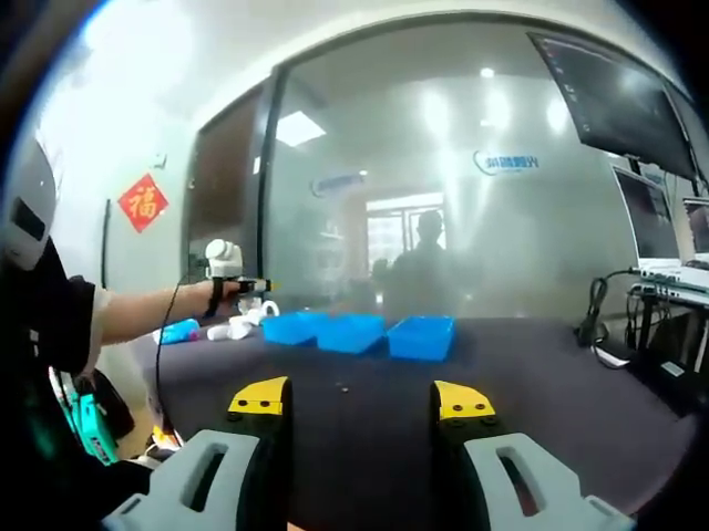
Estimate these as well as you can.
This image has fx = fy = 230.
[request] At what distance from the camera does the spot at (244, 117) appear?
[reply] Estimated at 1169 millimetres.
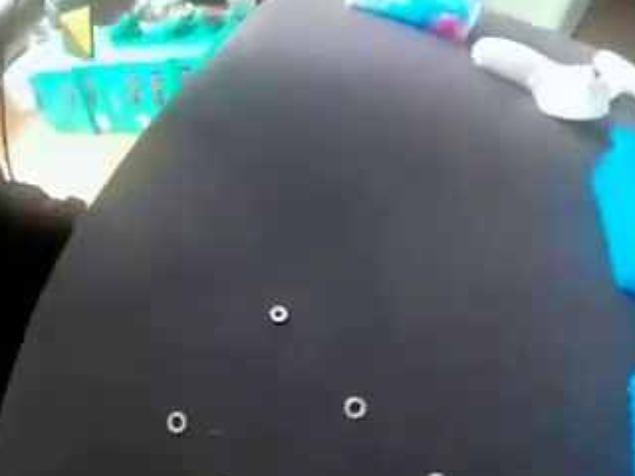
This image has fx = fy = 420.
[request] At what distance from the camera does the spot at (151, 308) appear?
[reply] Estimated at 209 millimetres.
